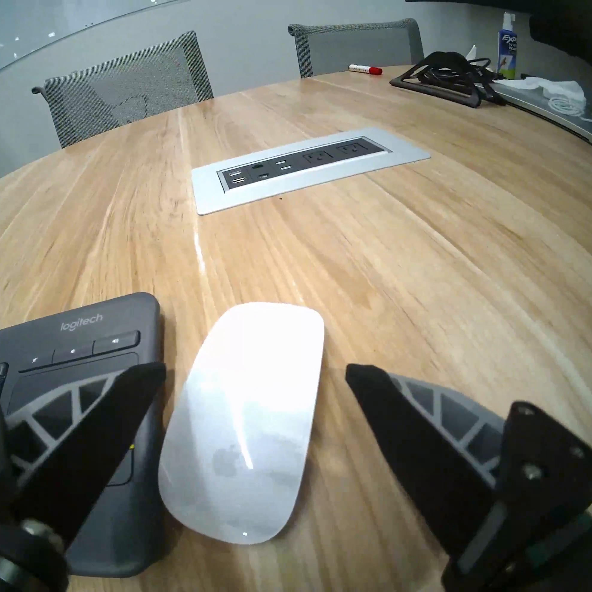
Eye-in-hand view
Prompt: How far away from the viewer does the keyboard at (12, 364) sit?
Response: 14.8 centimeters

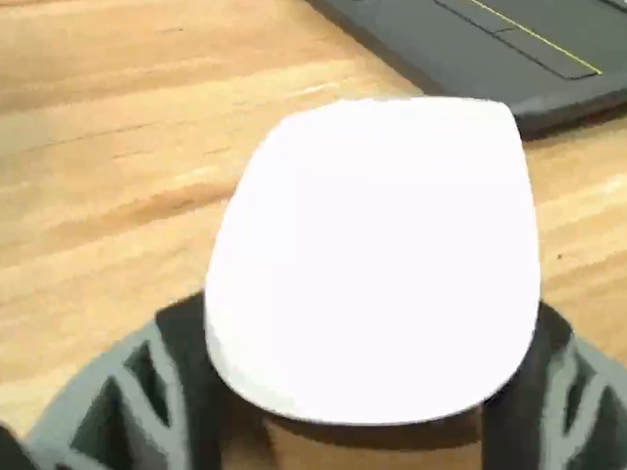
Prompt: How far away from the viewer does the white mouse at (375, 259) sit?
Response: 12.3 centimeters

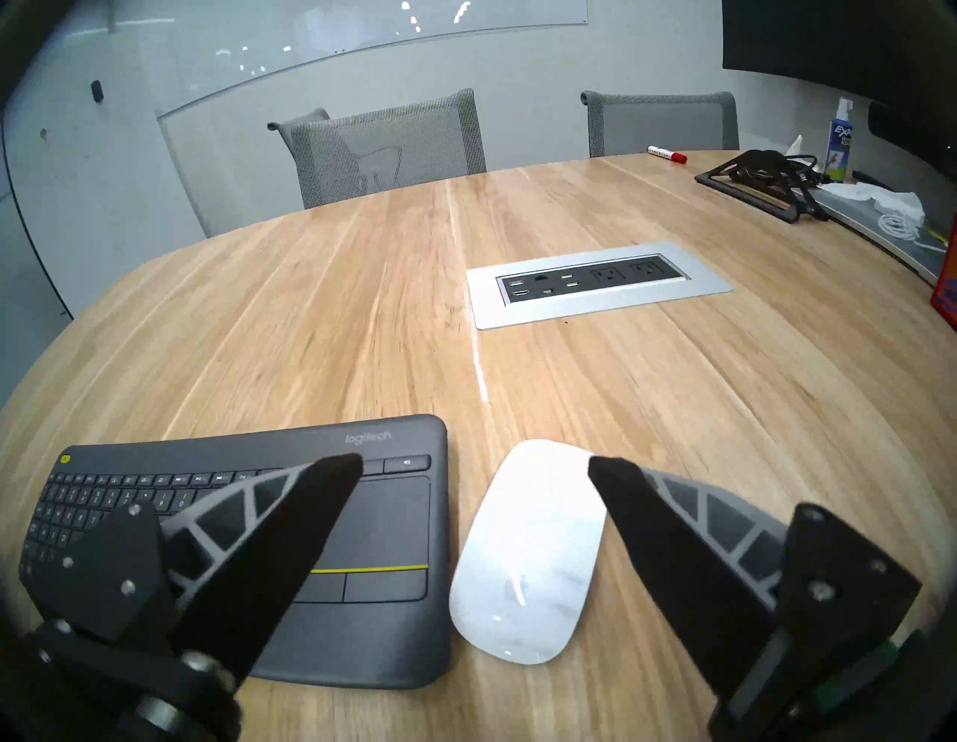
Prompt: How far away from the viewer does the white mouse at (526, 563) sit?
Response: 15.2 centimeters

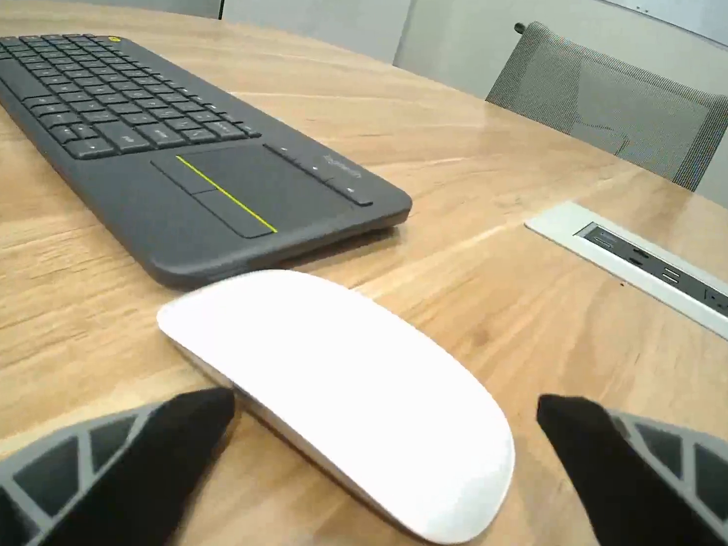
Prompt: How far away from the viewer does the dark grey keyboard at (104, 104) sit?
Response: 25.2 centimeters

